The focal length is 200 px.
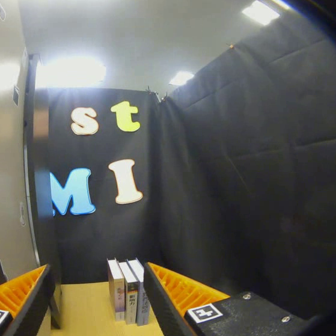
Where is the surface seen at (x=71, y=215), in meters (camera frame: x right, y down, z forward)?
(-0.476, 0.275, 0.849)

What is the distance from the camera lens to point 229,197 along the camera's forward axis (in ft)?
2.87

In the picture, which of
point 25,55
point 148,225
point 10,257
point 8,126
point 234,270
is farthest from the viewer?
point 148,225

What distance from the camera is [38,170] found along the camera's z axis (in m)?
0.38

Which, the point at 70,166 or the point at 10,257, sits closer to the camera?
the point at 10,257

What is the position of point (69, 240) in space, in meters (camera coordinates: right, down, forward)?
(-0.465, 0.411, 0.796)

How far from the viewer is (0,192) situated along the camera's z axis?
189mm

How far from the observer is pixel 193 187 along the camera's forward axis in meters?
1.04

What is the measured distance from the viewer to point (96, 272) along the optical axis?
80.1 centimetres

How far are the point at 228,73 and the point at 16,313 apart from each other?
114.1cm

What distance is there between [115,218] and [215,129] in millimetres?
745

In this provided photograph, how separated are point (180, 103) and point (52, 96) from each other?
2.959 ft

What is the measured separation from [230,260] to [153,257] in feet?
1.44

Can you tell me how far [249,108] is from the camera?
0.80 m

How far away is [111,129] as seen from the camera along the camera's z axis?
120.8 centimetres

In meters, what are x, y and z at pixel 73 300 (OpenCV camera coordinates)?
(-0.306, 0.581, 0.505)

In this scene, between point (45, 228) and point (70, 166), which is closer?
point (45, 228)

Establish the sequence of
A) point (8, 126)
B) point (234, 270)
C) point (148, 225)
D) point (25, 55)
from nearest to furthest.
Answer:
point (8, 126) < point (25, 55) < point (234, 270) < point (148, 225)

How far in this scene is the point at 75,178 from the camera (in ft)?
3.08

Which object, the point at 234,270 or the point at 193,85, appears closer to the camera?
the point at 234,270

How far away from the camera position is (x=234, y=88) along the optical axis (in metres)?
0.86

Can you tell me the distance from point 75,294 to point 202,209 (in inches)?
29.49

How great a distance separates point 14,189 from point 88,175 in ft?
2.46
